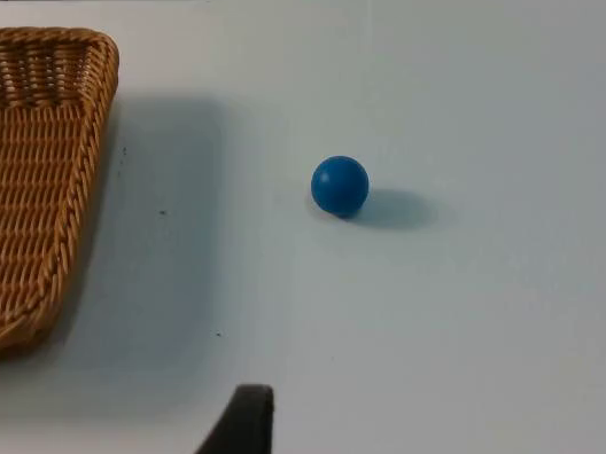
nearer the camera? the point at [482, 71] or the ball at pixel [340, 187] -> the ball at pixel [340, 187]
